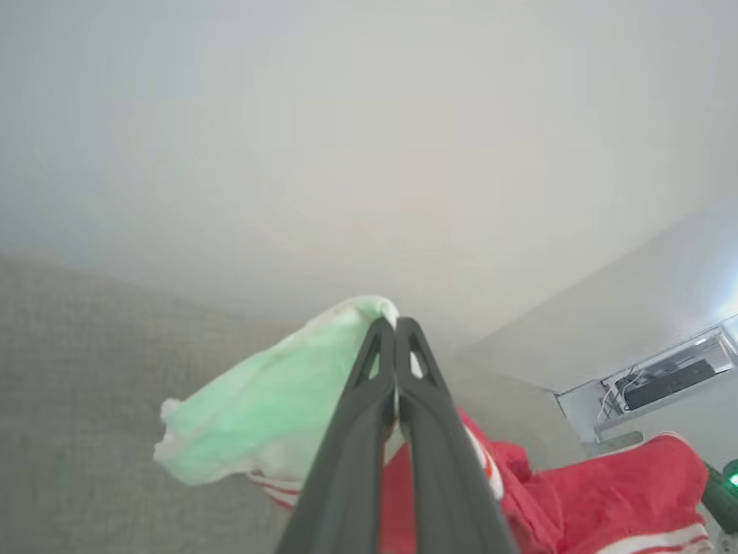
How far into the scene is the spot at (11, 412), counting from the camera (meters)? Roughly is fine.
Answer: 0.18 meters
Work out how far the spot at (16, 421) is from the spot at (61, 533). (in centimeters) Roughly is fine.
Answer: 6 centimeters
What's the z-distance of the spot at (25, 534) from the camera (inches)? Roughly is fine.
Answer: 6 inches
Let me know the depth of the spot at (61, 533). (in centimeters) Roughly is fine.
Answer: 16 centimeters
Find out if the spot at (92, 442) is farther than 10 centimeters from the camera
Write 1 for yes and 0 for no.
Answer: 1
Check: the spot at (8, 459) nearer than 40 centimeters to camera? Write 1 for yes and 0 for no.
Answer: 1
